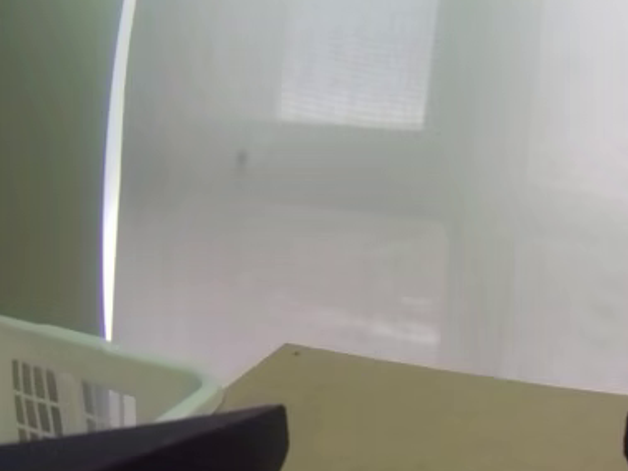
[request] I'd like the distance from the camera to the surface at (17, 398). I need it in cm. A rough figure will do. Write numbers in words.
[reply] Fifty-seven centimetres.
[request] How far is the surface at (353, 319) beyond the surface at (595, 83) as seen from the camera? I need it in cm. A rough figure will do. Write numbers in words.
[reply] Fourteen centimetres.
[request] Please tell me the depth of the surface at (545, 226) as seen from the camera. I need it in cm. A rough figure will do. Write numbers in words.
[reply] Sixty-one centimetres.
